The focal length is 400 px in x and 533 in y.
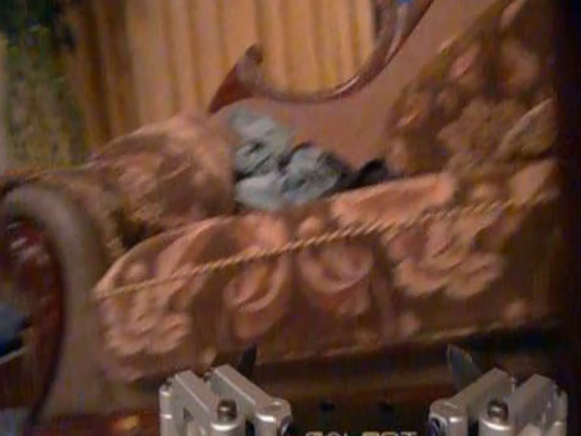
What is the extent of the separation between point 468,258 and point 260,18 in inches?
77.56

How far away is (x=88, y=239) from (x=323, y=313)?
0.58 metres

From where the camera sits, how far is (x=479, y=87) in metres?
1.25

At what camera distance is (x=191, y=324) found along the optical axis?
2.718 ft

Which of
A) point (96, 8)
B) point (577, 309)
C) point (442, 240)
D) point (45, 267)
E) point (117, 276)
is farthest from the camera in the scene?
point (96, 8)

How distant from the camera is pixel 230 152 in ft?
4.68

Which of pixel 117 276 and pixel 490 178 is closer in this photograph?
pixel 490 178

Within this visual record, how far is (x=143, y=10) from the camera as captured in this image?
2489 mm

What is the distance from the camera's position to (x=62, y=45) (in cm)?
210.4

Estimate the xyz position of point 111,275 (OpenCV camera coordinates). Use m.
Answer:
(-0.386, 0.094, 0.909)

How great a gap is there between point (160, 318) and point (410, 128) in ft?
2.91

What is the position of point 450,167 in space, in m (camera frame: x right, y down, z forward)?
(0.501, -0.119, 1.227)

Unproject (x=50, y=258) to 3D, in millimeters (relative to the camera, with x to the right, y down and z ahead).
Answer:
(-549, 71, 975)

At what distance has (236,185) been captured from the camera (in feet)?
4.45

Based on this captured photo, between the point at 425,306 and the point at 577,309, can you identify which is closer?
the point at 577,309

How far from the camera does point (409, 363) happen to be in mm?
819

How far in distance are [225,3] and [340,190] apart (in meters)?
1.46

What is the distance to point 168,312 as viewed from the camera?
2.763ft

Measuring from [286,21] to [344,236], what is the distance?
1798 mm

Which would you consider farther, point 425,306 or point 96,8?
point 96,8

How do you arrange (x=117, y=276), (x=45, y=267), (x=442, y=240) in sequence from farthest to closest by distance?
1. (x=45, y=267)
2. (x=117, y=276)
3. (x=442, y=240)

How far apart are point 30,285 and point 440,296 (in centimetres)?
91.5

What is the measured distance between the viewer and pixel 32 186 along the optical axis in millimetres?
975
